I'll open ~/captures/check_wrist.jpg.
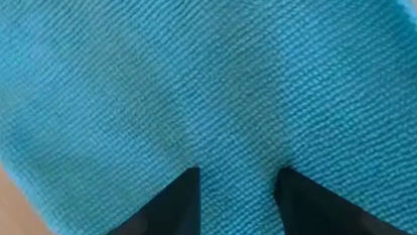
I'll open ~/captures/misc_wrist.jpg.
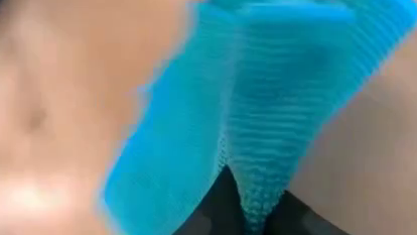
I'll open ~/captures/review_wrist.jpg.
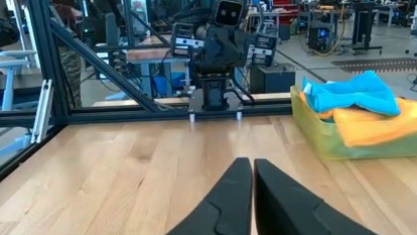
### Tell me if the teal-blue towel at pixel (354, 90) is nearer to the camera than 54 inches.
Yes.

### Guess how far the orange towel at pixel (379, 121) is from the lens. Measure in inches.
21.0 inches.

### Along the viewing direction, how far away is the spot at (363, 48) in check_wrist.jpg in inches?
4.0 inches.

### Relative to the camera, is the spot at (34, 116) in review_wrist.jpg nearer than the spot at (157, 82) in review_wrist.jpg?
Yes.

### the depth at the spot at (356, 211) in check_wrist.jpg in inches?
2.9 inches.

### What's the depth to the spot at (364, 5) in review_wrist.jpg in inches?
170.2 inches.

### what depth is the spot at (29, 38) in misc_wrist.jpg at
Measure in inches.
13.3 inches.

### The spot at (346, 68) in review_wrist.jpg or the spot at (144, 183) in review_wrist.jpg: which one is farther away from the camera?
The spot at (346, 68) in review_wrist.jpg.

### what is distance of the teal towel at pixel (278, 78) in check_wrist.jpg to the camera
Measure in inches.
4.2 inches.

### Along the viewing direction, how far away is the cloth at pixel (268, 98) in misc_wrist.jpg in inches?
3.6 inches.

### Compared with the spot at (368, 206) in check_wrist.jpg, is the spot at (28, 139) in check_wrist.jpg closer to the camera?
No.

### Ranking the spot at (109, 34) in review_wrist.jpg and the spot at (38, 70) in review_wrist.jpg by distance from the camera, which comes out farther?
The spot at (109, 34) in review_wrist.jpg.

